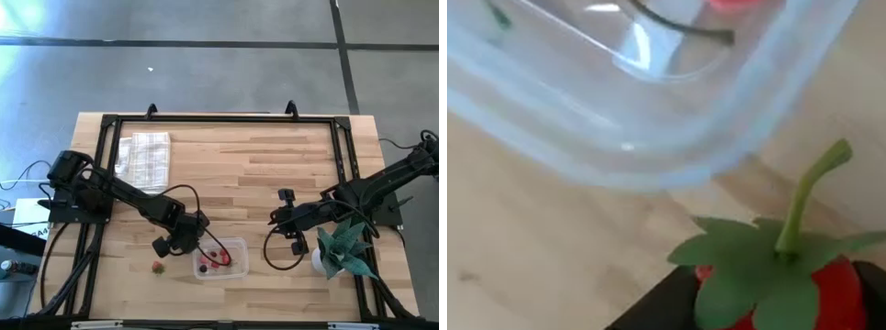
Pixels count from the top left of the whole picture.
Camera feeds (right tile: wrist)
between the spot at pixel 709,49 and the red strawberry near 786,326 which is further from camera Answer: the spot at pixel 709,49
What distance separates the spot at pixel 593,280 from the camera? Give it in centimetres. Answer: 13.0 cm
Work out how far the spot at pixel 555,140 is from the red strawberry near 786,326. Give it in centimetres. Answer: 7.7 cm
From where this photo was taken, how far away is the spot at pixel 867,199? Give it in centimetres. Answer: 11.6 cm
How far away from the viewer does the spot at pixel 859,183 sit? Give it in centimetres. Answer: 11.7 cm
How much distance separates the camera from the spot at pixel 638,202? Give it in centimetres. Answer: 12.9 cm
